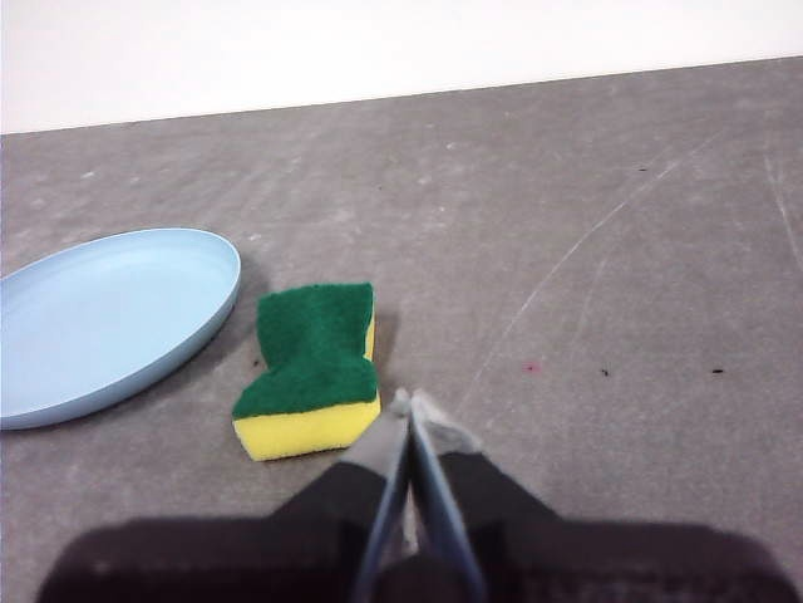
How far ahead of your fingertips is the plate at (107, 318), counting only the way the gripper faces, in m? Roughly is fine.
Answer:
It's 0.24 m.
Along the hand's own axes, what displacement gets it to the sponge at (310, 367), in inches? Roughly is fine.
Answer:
Shift 2 in left, 2 in down and 5 in forward.
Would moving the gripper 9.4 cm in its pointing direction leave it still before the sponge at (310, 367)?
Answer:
Yep.
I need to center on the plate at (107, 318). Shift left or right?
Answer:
For the plate at (107, 318), it's left.
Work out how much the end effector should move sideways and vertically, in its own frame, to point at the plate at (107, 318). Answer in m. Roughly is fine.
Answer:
To center the plate at (107, 318) on the tool axis, the gripper moves 0.21 m left and 0.08 m down.
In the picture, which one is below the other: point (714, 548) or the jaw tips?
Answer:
In the picture, point (714, 548) is below the jaw tips.
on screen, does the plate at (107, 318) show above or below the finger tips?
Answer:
The plate at (107, 318) appears above the finger tips in the image.
